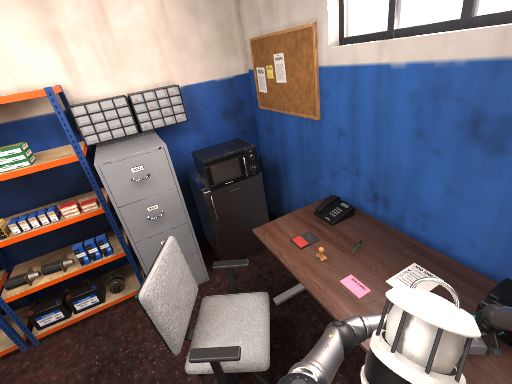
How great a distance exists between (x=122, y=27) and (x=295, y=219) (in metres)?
1.948

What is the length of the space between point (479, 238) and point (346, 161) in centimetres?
83.5

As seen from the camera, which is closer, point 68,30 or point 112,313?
point 68,30

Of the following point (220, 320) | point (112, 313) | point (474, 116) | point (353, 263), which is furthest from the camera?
point (112, 313)

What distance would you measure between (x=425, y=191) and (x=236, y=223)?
1536mm

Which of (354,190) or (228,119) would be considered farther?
(228,119)

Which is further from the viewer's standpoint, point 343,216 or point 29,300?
point 29,300

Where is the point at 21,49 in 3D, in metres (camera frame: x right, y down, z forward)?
(-1.604, -0.975, 1.828)

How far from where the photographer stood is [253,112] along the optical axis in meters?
2.782

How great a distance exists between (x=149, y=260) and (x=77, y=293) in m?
0.686

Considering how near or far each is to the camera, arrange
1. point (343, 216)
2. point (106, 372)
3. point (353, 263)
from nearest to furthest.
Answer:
point (353, 263) < point (343, 216) < point (106, 372)

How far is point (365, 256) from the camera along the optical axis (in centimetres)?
145.9

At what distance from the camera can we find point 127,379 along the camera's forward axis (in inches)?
70.80

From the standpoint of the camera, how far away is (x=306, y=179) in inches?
92.23

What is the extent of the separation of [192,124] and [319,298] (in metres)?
1.934

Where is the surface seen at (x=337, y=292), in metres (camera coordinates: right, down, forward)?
(0.391, 0.482, 1.282)

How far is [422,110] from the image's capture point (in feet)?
4.083

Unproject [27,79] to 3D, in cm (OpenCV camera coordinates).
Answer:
(-162.0, -79.8, 189.6)

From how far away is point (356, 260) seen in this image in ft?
4.735

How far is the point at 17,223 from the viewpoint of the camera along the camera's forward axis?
1.821 meters

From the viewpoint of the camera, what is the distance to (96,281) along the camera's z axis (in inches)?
90.46

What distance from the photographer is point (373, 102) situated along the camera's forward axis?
146.6 cm

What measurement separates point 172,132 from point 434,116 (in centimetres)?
204.0
